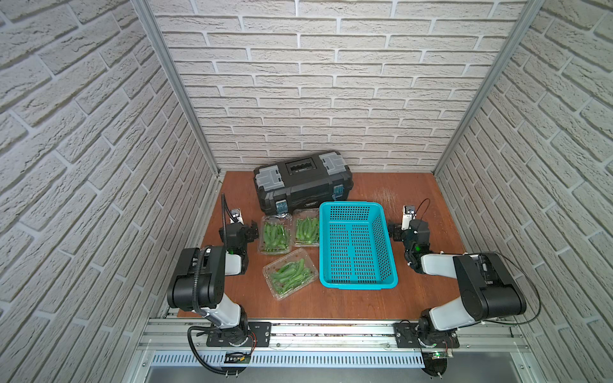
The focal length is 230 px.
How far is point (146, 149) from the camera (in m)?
0.747
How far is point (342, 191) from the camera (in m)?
1.013
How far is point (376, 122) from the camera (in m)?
1.058
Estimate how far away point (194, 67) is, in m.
0.866
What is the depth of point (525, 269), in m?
0.744
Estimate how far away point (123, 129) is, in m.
0.656
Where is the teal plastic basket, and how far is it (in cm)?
(355, 249), 94.9 cm
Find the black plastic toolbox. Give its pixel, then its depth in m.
(305, 183), 0.956 m
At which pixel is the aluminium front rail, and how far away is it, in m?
(186, 337), 0.691 m
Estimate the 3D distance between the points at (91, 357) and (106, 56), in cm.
76.7
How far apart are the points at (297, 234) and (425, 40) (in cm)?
85.5
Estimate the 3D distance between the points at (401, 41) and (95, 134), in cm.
94.7
